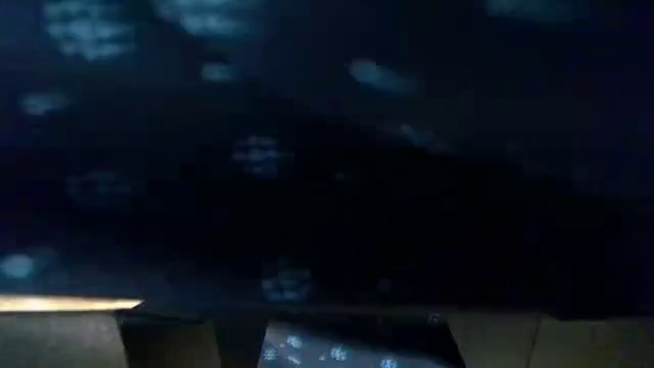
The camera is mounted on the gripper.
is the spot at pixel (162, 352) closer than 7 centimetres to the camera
yes
